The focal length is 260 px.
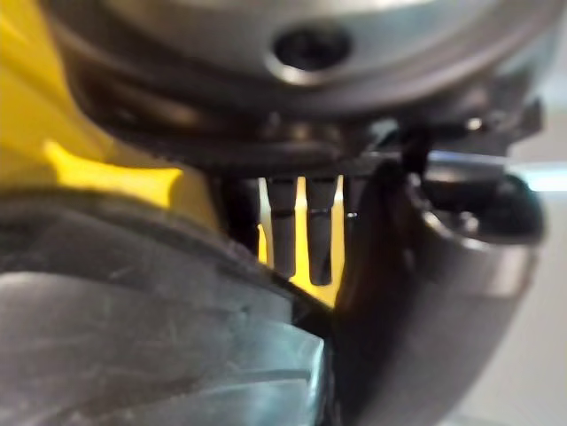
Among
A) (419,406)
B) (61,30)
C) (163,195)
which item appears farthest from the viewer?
(163,195)

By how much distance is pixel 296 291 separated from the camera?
0.08m

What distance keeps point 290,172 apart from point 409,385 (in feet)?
0.20

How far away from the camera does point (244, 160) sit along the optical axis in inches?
2.46

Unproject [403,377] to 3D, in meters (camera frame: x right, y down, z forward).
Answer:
(0.025, 0.035, 0.062)

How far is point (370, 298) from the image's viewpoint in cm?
6.4

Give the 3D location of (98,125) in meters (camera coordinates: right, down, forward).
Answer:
(-0.035, -0.018, 0.047)

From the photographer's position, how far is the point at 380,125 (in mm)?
50

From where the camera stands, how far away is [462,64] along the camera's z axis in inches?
1.68

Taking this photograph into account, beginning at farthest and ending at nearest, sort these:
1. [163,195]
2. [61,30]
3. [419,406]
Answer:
[163,195]
[419,406]
[61,30]

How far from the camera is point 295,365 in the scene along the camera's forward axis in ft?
0.24

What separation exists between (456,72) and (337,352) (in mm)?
73

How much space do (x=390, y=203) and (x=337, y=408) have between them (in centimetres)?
6.6

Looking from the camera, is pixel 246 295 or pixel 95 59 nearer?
pixel 95 59

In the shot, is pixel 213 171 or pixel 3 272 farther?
pixel 213 171

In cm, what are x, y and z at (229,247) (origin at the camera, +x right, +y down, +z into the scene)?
(-1.7, 0.5, 7.0)

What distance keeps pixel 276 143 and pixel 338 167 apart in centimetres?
2.0

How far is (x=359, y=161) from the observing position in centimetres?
6.2

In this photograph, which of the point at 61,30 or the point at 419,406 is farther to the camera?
the point at 419,406

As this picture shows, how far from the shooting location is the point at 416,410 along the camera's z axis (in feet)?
0.21

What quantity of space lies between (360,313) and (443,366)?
0.02 metres

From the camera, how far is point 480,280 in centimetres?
4.6

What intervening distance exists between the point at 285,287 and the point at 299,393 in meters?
0.03
